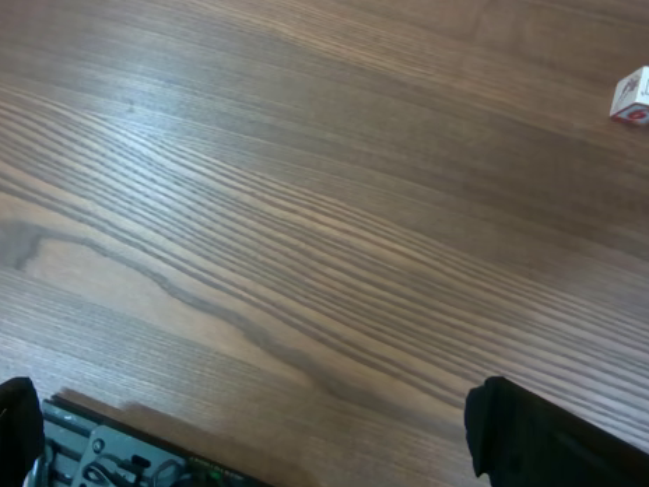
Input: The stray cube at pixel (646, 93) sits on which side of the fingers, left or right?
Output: right
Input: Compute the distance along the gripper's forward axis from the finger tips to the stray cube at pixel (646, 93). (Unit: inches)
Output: 11.4
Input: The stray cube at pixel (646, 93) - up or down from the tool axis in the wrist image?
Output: up
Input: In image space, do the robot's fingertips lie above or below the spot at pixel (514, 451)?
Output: above
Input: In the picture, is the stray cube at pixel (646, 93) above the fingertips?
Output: yes
